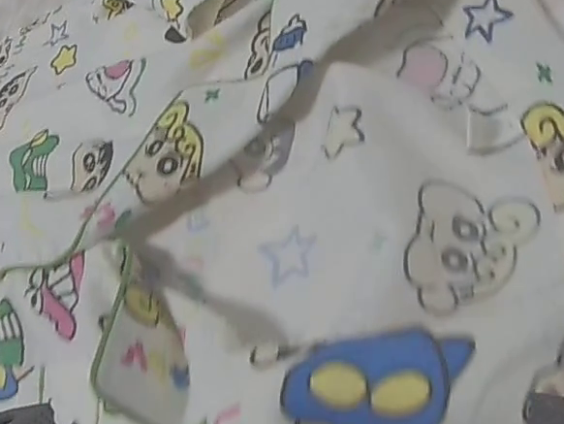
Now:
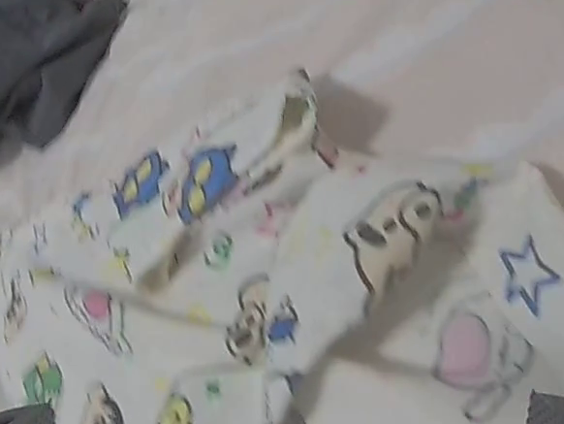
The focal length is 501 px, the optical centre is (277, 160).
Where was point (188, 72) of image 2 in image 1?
out of view
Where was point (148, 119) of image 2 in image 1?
out of view
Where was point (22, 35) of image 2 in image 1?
out of view
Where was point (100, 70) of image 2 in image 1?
out of view
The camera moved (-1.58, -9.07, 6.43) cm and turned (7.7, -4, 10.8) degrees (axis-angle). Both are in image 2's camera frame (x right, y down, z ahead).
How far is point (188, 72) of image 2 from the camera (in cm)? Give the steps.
Match in image 1: out of view, so can't triangulate
Depth ≈ 36.1 cm
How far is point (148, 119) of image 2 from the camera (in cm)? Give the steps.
Match in image 1: out of view, so can't triangulate
Depth ≈ 36.4 cm
